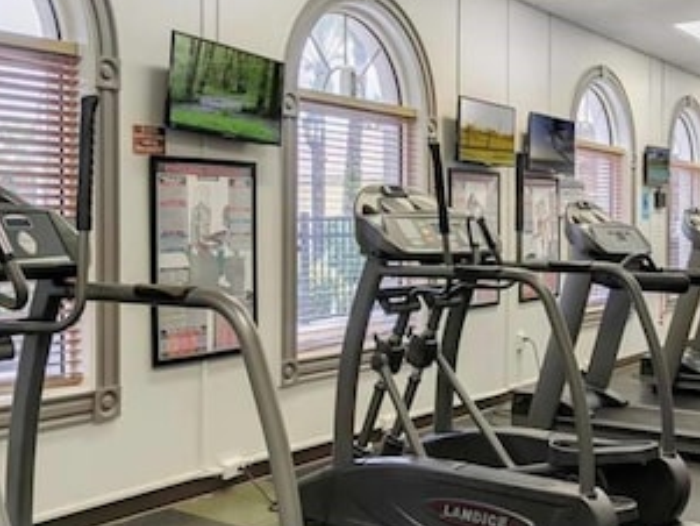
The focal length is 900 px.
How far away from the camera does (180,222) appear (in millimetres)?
4331

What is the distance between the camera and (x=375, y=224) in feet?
12.4

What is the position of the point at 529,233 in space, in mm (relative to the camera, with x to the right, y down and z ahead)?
(1391, -225, 6912)

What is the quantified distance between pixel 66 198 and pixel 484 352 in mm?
3352

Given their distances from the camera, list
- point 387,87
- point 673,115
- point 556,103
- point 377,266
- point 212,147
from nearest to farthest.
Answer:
point 377,266 < point 212,147 < point 387,87 < point 556,103 < point 673,115

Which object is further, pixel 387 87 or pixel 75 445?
pixel 387 87

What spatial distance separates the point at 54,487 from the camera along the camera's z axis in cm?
392

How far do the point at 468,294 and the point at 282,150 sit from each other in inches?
52.9

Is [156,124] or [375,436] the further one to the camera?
[375,436]

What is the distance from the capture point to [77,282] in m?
1.98

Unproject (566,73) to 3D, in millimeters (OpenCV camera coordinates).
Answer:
(1793, -1567, 7361)

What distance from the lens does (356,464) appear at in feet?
12.8

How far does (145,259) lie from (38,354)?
1698mm

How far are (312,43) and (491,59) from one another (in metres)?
1.67

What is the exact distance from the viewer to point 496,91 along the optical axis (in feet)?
21.3

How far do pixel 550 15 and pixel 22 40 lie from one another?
4.55 m

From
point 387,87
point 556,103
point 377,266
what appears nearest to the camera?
point 377,266

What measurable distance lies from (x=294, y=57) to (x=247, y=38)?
12.4 inches

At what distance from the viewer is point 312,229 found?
5260 millimetres

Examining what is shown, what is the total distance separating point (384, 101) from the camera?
228 inches

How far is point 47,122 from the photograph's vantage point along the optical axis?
398 cm

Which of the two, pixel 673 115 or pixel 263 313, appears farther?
pixel 673 115

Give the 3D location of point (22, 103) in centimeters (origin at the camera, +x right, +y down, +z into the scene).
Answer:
(-136, -66, 389)
